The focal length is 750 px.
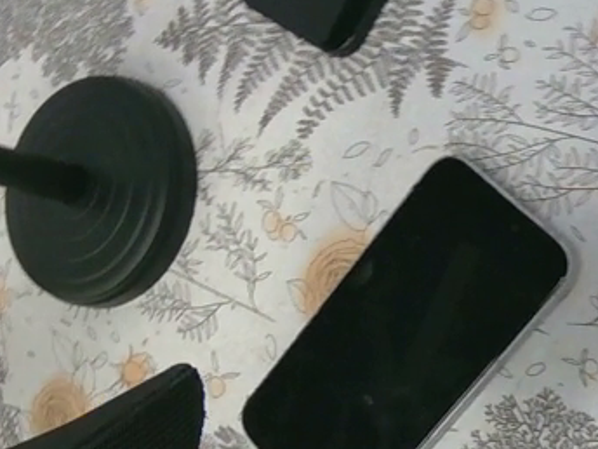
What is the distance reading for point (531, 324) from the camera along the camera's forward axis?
0.848 feet

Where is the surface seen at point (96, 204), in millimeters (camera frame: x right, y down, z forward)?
(-92, -8, 367)

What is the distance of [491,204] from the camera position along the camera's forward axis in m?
0.271

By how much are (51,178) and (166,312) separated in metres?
0.078

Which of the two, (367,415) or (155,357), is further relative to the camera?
(155,357)

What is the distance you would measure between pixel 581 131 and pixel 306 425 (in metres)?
0.156

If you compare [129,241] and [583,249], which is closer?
[583,249]

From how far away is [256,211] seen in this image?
34.0cm

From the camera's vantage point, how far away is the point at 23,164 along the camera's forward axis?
34.6 cm

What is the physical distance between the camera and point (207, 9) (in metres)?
0.374

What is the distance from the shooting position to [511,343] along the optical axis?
0.261 meters

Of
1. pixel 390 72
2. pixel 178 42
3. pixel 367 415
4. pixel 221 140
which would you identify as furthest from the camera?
pixel 178 42

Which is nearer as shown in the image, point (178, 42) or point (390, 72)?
point (390, 72)

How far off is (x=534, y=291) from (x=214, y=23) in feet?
0.665

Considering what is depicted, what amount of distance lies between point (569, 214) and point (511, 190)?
0.079ft

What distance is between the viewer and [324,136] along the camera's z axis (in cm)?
32.7

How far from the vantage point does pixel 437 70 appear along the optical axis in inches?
11.93

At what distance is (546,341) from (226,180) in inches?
6.43

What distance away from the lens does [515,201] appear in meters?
0.272

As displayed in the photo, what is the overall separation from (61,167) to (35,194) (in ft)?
0.054

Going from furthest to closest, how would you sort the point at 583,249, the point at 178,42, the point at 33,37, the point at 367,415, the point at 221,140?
the point at 33,37, the point at 178,42, the point at 221,140, the point at 367,415, the point at 583,249

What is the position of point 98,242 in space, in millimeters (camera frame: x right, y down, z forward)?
(-91, 9, 365)

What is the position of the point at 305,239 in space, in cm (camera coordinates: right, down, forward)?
(0.4, 0.7, 32.5)
